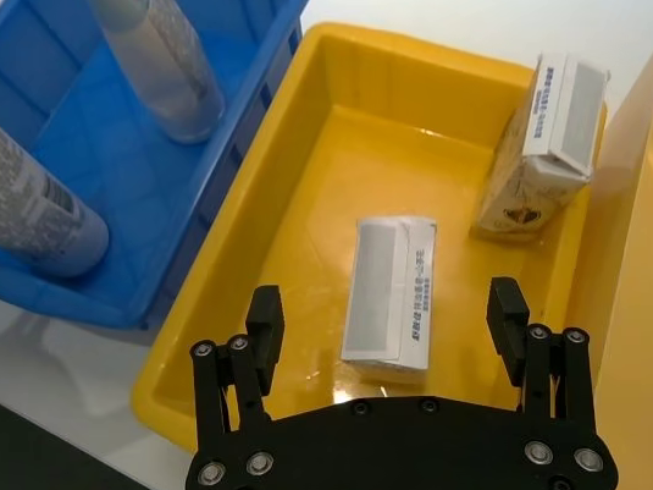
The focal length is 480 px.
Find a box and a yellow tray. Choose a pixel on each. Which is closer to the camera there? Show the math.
Box: pixel (542, 166), depth ≈ 21.3 cm
Yellow tray: pixel (385, 124), depth ≈ 33.1 cm
Comparison: 21.3 < 33.1
Closer to the camera: box
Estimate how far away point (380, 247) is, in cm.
19.4
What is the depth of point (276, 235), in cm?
30.7
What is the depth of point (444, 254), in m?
0.302
